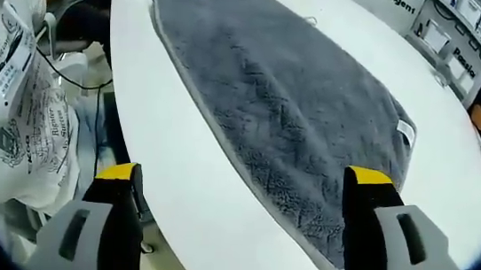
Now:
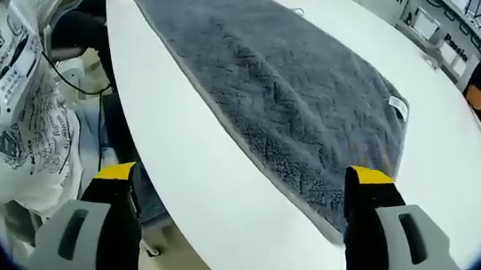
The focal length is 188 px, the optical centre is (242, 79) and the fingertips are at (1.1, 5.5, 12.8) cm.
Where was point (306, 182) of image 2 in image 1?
[305, 217]
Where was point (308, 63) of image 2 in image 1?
[318, 81]
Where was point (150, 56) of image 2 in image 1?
[152, 64]
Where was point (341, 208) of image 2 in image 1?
[336, 242]
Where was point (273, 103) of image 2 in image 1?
[280, 128]
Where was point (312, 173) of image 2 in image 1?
[313, 209]
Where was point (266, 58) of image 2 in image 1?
[275, 76]
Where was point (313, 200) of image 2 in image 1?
[310, 234]
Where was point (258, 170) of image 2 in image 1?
[258, 201]
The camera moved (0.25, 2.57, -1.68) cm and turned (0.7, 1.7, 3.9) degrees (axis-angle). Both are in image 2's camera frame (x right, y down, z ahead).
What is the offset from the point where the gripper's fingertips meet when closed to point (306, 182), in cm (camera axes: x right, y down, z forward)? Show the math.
Same point in image 1: (305, 217)
Lens distortion: too large to triangulate
Estimated depth ≈ 14.7 cm
Right of the camera ≈ 5.9 cm
Down from the camera ≈ 9.6 cm
From the fingertips = (right, down, depth) − fingertips = (5.9, 9.6, 14.7) − (1.1, 5.5, 12.8) = (4.8, 4.1, 1.9) cm
Would the fingertips close on that exact spot? no
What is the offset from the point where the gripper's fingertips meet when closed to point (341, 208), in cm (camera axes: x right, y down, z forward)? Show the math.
Same point in image 1: (336, 242)
Lens distortion: too large to triangulate
Estimated depth ≈ 12.7 cm
Right of the camera ≈ 9.2 cm
Down from the camera ≈ 12.2 cm
From the fingertips = (right, down, depth) − fingertips = (9.2, 12.2, 12.7) − (1.1, 5.5, 12.8) = (8.1, 6.7, -0.1) cm
Would the fingertips close on that exact spot? no
